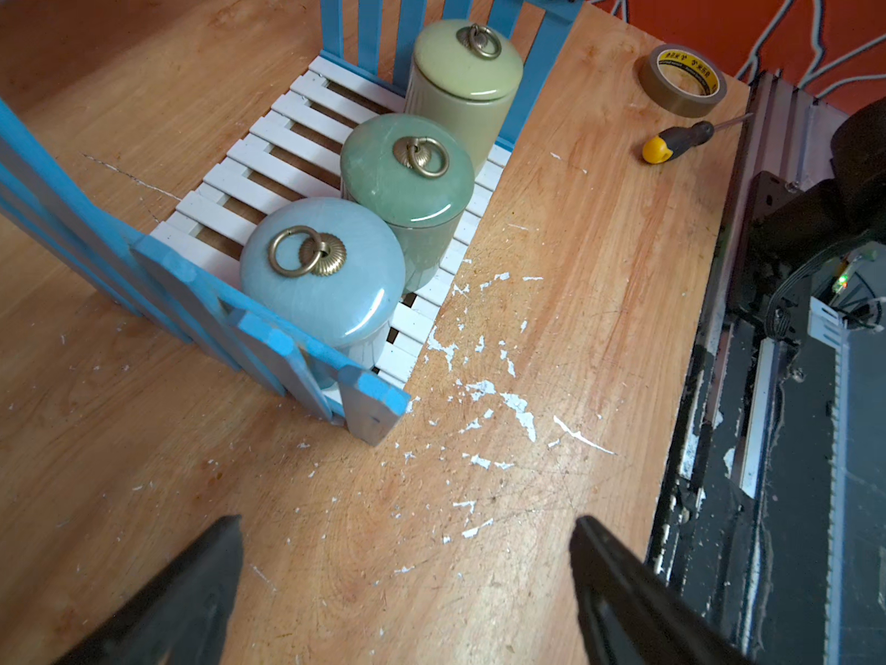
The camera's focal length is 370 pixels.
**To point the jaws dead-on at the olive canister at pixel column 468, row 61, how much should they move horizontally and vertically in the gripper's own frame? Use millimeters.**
44 mm to the right and 121 mm up.

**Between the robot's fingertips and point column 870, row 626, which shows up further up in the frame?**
The robot's fingertips.

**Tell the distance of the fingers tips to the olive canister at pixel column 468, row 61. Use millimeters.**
263 mm.

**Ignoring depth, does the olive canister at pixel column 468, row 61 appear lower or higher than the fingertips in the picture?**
Higher.

